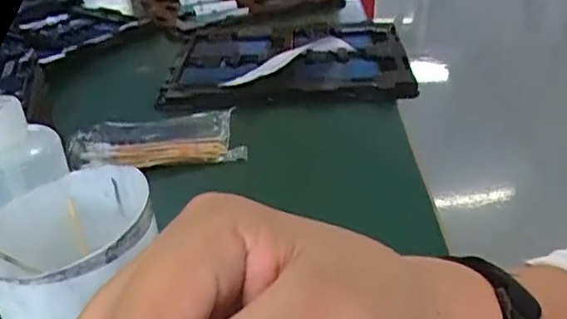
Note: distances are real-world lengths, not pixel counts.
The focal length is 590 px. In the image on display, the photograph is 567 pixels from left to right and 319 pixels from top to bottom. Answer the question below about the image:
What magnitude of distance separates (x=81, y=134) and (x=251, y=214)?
1.274 feet

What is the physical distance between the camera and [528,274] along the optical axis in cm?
30.2

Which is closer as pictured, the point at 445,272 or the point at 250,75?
the point at 445,272

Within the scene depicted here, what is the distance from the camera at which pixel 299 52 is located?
0.644m

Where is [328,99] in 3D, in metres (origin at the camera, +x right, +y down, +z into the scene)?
(0.045, -0.059, 0.576)

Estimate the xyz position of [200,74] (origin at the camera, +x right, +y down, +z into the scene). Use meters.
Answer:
(-0.091, -0.093, 0.641)

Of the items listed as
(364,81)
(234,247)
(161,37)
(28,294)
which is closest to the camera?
(234,247)

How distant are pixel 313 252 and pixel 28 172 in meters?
0.249

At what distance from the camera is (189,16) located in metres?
0.834

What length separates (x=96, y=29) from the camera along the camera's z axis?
77.4 cm

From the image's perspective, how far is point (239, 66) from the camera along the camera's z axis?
2.135ft

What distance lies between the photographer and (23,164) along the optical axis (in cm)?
34.1

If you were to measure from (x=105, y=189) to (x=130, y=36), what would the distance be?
552 mm

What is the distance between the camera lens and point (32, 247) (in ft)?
1.020

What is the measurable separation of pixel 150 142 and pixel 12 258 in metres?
0.212

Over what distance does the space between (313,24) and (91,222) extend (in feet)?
1.451

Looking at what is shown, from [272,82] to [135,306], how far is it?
1.570ft

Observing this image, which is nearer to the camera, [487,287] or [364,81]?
[487,287]

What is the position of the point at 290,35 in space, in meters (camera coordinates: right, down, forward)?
(0.009, -0.151, 0.711)

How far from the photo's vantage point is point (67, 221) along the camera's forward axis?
1.065 ft

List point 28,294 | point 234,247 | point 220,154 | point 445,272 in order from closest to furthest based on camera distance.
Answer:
point 234,247, point 445,272, point 28,294, point 220,154

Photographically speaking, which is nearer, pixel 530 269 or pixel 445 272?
pixel 445 272

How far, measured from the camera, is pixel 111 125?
0.508 m
